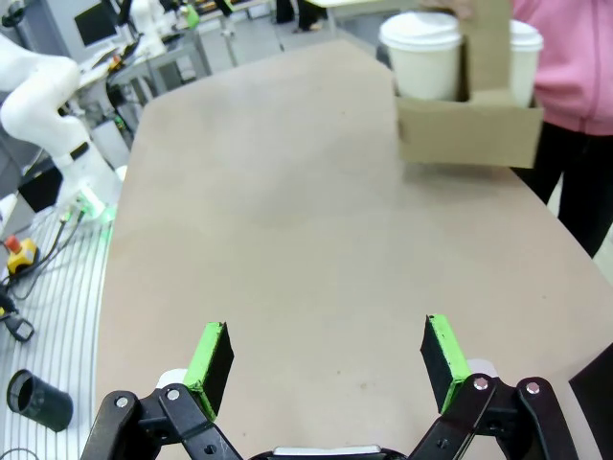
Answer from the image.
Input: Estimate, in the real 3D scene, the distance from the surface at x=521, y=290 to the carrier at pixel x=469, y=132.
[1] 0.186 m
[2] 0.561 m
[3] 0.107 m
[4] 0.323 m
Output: [1] 0.186 m
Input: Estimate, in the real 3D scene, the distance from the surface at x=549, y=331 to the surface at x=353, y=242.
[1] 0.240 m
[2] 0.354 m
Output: [1] 0.240 m
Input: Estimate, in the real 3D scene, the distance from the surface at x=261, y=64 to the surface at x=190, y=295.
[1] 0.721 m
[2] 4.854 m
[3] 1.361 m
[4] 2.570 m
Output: [1] 0.721 m
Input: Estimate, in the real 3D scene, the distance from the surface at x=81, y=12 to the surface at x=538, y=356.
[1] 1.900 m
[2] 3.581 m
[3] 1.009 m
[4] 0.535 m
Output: [2] 3.581 m
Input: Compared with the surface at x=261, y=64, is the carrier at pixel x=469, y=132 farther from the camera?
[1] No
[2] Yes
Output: [1] No
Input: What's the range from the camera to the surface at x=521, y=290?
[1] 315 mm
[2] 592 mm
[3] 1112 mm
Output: [1] 315 mm
